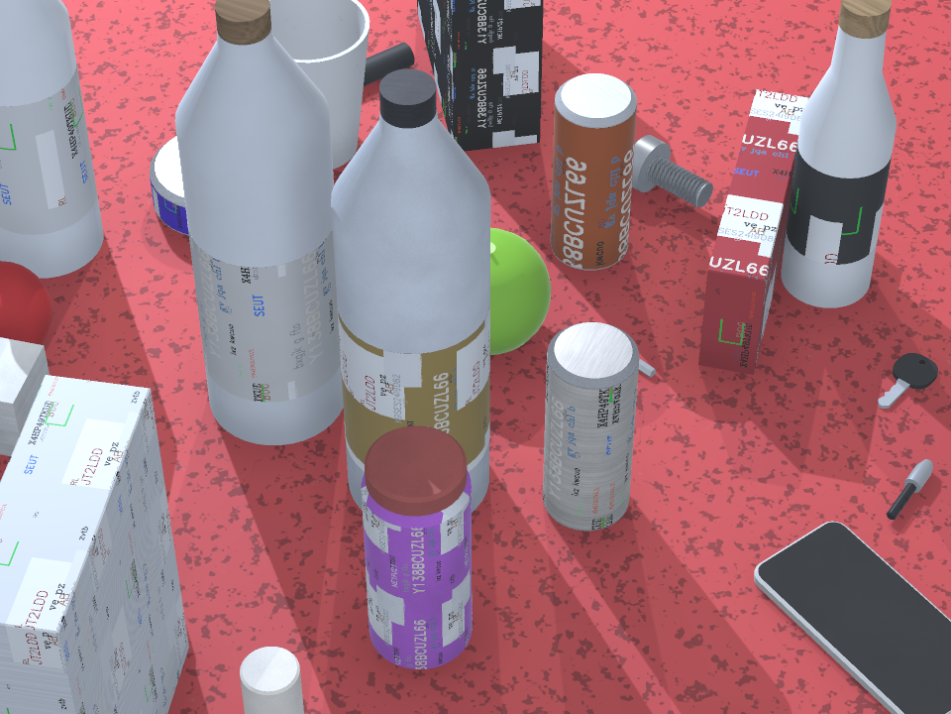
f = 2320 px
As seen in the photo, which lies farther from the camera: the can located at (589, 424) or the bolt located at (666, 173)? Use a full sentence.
Checking the can located at (589, 424) against the bolt located at (666, 173), the farther from the camera turns out to be the bolt.
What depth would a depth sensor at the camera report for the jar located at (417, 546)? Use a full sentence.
In camera coordinates, the jar located at (417, 546) has a depth of 1.25m.
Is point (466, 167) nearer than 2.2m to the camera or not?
yes
